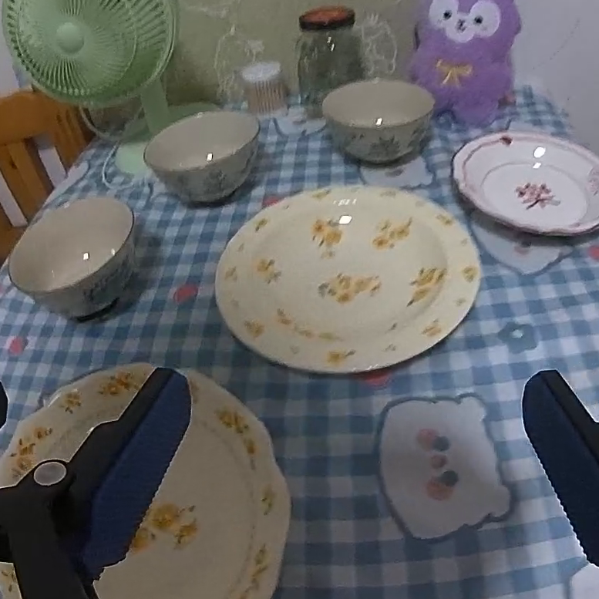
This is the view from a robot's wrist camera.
1. Exceeds 14 inches in width: the round yellow-flowered plate seen at 340,279?
No
2. What's the z-distance of the small pink-rimmed plate seen at 536,182 from the camera (inches)?
18.8
3. Which is the far one, the round yellow-flowered plate seen at 340,279 or the purple plush seen at 468,25?
purple plush
4. How far does the camera sit from the green fan seen at 91,11 (inches)?
14.7
